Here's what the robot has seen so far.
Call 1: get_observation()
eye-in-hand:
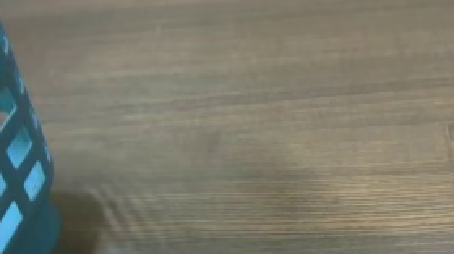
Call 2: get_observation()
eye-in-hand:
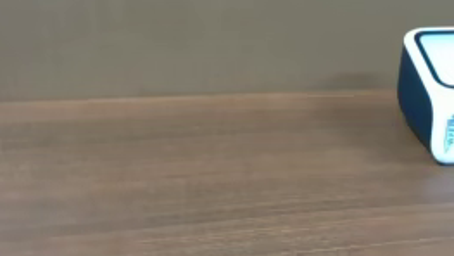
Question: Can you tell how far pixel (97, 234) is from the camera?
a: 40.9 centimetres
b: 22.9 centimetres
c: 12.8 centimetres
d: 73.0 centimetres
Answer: a

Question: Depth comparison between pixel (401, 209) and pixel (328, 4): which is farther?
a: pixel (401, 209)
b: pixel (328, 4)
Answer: b

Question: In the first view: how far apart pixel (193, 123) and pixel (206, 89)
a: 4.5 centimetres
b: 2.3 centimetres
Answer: a

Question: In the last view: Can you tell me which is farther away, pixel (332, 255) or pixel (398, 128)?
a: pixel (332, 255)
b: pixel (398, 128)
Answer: b

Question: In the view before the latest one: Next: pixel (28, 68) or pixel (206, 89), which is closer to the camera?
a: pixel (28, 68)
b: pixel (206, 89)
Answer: b

